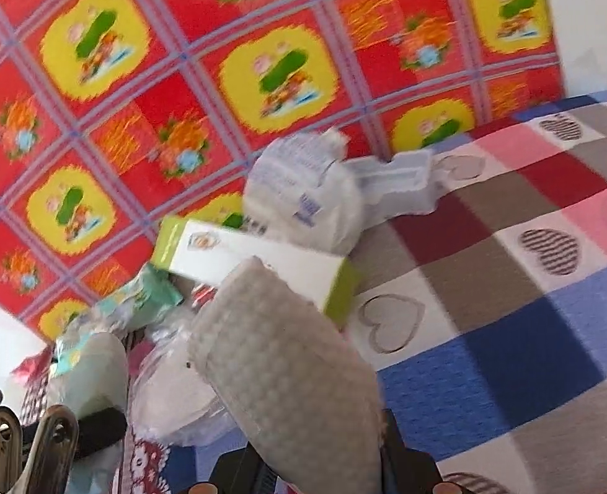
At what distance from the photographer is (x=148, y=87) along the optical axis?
0.35 metres

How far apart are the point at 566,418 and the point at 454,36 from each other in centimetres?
38.6

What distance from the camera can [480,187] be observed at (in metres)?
0.34

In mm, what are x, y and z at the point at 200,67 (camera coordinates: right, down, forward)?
(-104, -184, 347)

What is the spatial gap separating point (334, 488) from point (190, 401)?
223 millimetres

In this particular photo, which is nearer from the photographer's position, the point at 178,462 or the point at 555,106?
the point at 178,462

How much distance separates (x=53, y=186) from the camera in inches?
14.72

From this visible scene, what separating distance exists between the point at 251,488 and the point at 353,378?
0.118 ft

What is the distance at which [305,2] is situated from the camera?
12.78 inches

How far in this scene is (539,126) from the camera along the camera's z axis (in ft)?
1.22

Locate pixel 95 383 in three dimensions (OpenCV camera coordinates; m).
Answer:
(-0.112, 0.066, 0.171)

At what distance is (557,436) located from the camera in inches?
6.17

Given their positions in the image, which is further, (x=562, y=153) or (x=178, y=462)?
(x=562, y=153)

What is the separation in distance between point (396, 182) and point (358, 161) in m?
0.06

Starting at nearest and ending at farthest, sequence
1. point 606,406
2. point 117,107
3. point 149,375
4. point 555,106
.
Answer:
point 606,406, point 149,375, point 117,107, point 555,106

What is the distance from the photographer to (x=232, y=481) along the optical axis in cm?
7.3

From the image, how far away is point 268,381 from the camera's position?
0.267 ft

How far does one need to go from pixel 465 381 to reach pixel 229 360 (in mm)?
182

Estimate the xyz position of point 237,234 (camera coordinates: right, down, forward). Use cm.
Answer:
(-5.4, -1.1, 30.9)

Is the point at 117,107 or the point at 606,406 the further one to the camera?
the point at 117,107

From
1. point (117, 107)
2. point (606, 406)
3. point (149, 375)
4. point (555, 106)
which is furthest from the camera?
point (555, 106)

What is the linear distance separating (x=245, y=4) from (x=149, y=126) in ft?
0.52

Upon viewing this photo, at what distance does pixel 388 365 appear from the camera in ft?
0.80
